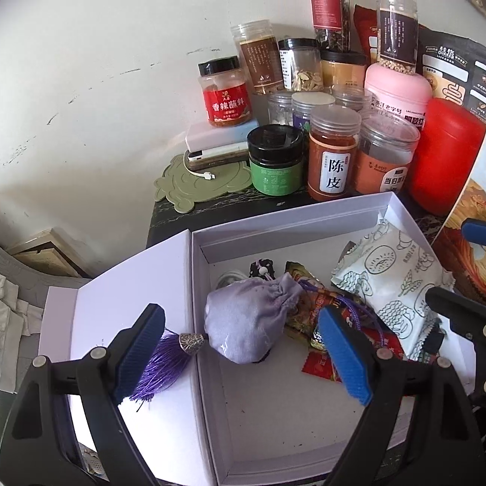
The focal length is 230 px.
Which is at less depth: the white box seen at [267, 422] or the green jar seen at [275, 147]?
It looks like the white box is nearer.
